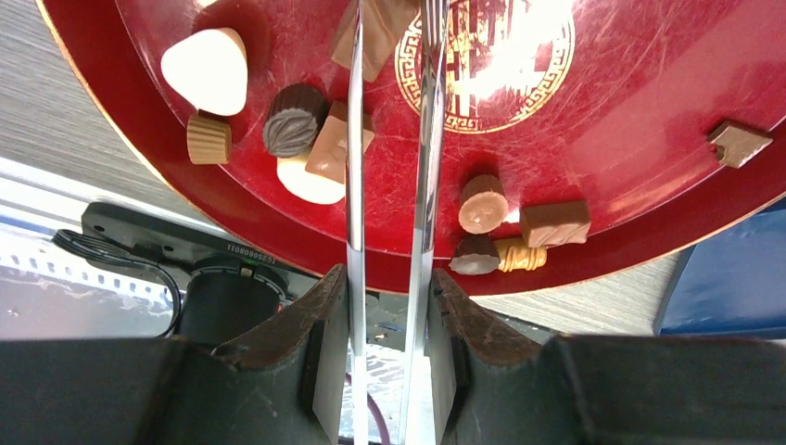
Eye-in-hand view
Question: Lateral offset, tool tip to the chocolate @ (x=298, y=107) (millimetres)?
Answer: 37 to the left

